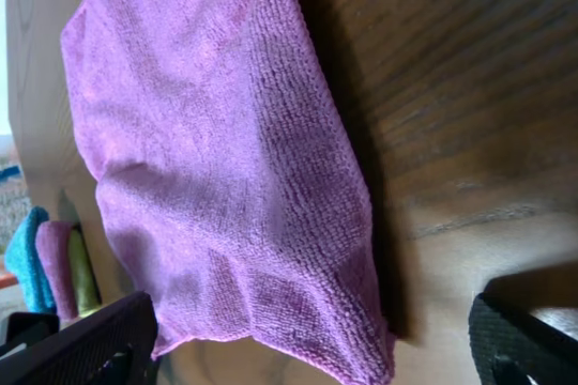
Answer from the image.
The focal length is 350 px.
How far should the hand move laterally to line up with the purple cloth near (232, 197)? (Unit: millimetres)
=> left: 31
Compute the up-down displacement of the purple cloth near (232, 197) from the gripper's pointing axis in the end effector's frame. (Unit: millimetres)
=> up: 10
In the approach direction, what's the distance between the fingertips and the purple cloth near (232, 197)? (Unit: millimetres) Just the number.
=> 56
